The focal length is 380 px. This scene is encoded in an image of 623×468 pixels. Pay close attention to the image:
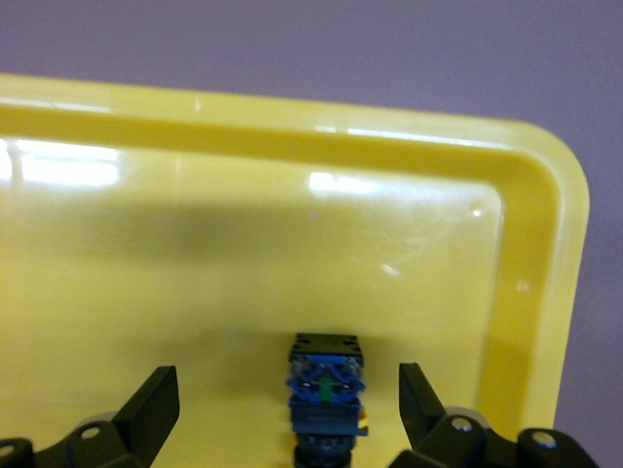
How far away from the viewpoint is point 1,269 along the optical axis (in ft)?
0.66

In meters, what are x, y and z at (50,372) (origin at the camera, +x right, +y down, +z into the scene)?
(-0.146, 0.076, 0.206)

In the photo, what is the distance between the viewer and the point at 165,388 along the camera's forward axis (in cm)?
13.8

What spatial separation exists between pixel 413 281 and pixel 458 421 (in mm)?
93

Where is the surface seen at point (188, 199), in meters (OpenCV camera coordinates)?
(-0.065, -0.019, 0.194)

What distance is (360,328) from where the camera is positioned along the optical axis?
0.645 feet

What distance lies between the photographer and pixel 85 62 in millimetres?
191

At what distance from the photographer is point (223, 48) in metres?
0.19

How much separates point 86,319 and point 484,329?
0.694 ft

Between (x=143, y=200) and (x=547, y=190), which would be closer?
(x=547, y=190)

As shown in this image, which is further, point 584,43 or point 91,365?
point 91,365

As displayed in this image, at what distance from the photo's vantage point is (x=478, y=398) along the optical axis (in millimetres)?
195

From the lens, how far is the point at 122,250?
19.8 cm

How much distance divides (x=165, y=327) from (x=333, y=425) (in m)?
0.10

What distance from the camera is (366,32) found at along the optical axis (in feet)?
0.60

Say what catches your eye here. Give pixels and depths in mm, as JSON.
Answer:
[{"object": "button", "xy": [327, 384], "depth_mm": 170}]

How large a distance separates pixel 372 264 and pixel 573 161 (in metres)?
0.10
